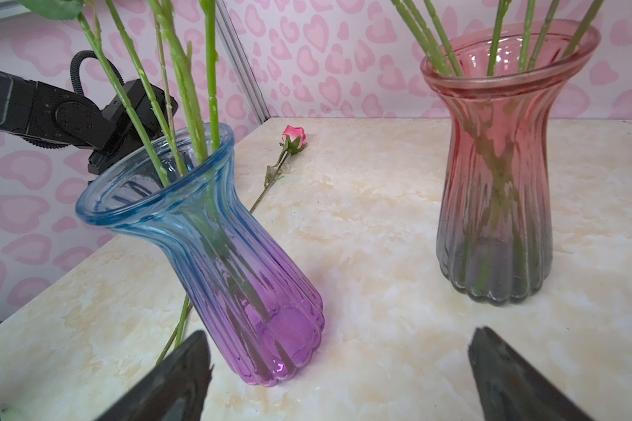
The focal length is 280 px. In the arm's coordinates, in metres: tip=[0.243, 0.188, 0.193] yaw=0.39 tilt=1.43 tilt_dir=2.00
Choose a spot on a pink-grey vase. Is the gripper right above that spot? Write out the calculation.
Pink-grey vase: at (499, 194)
Going straight down, the gripper lands: below the picture
Offset right in the picture ~ 0.108 m
Offset up in the picture ~ 0.124 m
Picture right, in the arm's axes = (cos(yaw), sin(yaw)) = (cos(0.39), sin(0.39)) = (0.925, 0.380)
Picture up, in the arm's axes = (-sin(yaw), cos(yaw)) = (-0.380, 0.925)
Move = offset right * picture right + offset up * picture up = 0.108 * (0.925, 0.380) + 0.124 * (-0.380, 0.925) = (0.053, 0.156) m
Goal = tip + move = (0.243, 0.188) + (0.053, 0.156) = (0.296, 0.344) m
Distance to move = sqrt(0.053**2 + 0.156**2) = 0.165 m
Lined up (within 0.02 m)? 0.165 >= 0.02, so no
